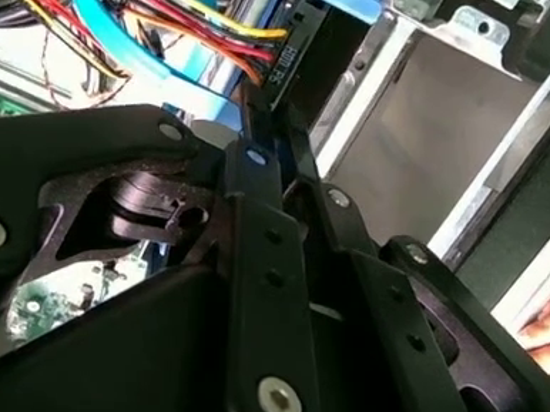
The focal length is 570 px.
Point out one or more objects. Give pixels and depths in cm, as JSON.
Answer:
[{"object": "disk", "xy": [321, 39], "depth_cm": 15.6}]

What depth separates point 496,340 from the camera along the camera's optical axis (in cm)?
10.9

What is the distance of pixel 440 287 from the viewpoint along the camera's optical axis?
118 millimetres

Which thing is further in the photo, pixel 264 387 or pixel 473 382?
pixel 473 382

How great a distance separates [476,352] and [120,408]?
2.72 inches

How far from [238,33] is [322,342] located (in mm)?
91

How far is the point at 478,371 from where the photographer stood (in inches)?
4.20

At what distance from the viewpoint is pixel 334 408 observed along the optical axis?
0.080 m

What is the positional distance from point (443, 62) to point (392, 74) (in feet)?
0.201

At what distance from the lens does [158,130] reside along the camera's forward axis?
10.7 centimetres

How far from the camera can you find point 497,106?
0.202 meters

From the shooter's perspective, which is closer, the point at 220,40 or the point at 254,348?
the point at 254,348

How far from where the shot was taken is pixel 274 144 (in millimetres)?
131

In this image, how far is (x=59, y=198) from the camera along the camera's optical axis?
88 mm

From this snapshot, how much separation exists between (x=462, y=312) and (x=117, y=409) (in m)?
0.072

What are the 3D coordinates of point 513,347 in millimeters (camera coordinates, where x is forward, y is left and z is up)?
(110, -44, -26)

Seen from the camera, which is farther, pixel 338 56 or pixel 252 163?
pixel 338 56

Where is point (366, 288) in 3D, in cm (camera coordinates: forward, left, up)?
(9.6, -1.5, -1.3)
